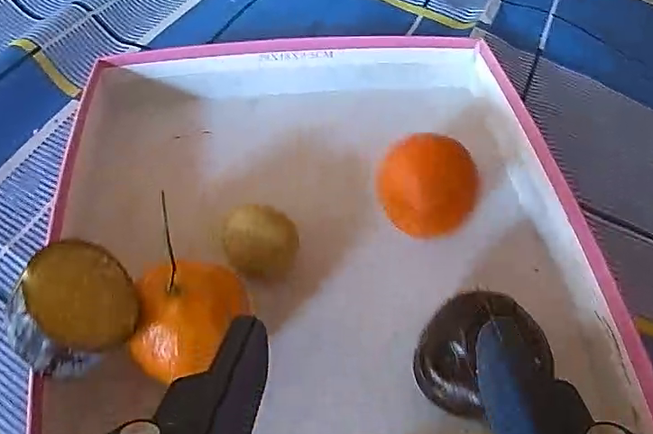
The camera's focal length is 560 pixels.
which way does the pink-rimmed tray at column 344, row 366 need to move to get to the dark brown fruit at column 452, row 353? left or right?
A) right
B) left
Answer: A)
Toward the dark brown fruit at column 452, row 353: must the small tan fruit at column 262, row 240 shift left or right in the frame?
A) right
B) left
Answer: A)
Does the width of the small tan fruit at column 262, row 240 fall short of 2 inches?
A) No
B) Yes
Answer: B)
To reach the small tan fruit at column 262, row 240, which vertical direction in the picture must the pink-rimmed tray at column 344, row 366 travel?
A) up
B) down
Answer: A)
